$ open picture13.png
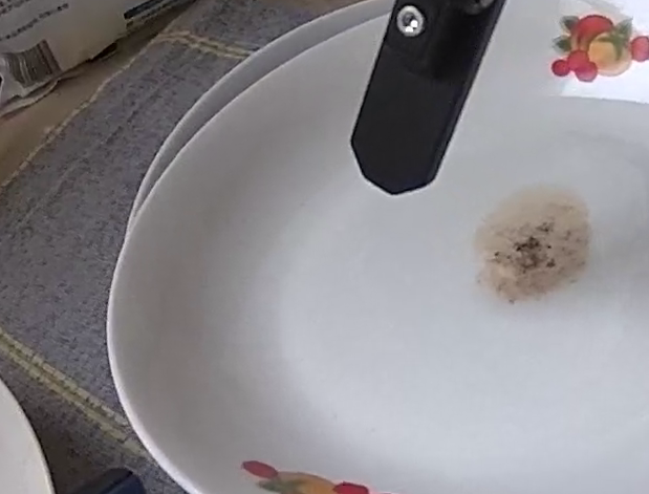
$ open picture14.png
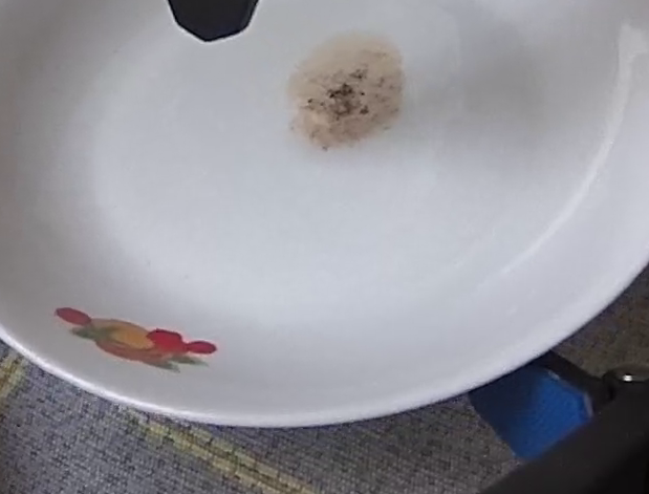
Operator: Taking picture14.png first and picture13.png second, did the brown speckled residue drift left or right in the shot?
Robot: right
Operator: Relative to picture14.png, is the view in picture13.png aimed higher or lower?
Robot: higher
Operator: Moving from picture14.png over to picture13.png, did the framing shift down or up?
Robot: up
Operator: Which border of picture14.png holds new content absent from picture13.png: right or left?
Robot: right
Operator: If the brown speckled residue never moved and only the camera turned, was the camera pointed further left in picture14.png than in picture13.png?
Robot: no
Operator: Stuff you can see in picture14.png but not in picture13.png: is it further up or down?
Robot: down
